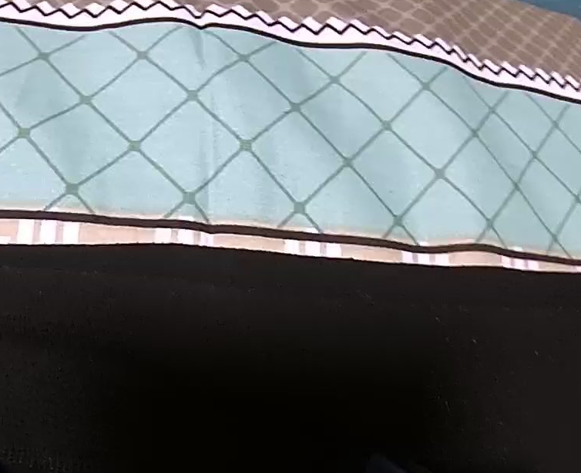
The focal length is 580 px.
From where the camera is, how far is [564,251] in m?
0.219

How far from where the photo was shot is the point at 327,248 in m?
0.190

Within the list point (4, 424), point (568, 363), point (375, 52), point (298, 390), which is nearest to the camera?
point (4, 424)

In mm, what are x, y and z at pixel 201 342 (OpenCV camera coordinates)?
(-23, 28, 150)

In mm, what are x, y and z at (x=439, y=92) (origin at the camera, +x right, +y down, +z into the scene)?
(64, -61, 232)

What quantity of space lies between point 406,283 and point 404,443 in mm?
52

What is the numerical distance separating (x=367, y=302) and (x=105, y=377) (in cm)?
8.1

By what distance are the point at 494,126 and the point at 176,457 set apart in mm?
186

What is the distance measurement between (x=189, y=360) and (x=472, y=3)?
0.246 metres

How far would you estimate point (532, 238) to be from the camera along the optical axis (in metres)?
0.216

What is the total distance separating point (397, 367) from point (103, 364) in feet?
0.275

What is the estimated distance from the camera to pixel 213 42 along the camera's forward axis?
0.212 meters

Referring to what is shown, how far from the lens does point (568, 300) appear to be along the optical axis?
200mm

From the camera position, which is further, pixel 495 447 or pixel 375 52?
pixel 375 52

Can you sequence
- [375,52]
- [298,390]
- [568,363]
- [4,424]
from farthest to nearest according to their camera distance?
[375,52] → [568,363] → [298,390] → [4,424]

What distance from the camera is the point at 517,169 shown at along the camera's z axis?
0.751ft

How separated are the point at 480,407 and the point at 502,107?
139 mm

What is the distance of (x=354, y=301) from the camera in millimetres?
173

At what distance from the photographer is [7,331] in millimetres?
134

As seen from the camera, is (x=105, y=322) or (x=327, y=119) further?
(x=327, y=119)

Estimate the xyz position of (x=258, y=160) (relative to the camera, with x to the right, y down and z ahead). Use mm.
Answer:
(-10, -26, 195)

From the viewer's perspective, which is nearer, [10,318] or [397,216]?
[10,318]

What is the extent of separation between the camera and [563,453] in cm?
17.2
